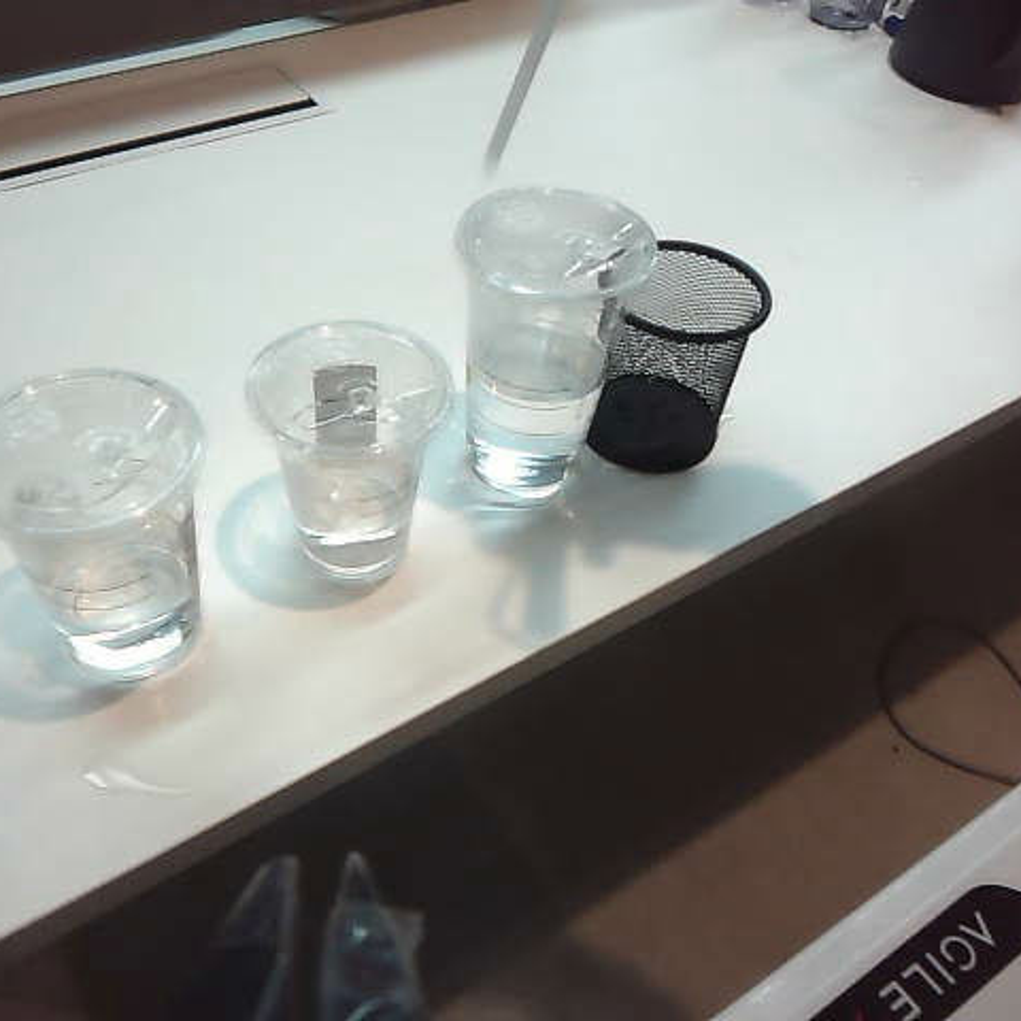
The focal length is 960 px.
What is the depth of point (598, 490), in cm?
55.7
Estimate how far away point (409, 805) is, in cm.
118.2
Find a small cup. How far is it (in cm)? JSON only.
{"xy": [349, 398], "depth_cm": 45.1}
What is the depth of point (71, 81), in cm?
88.5
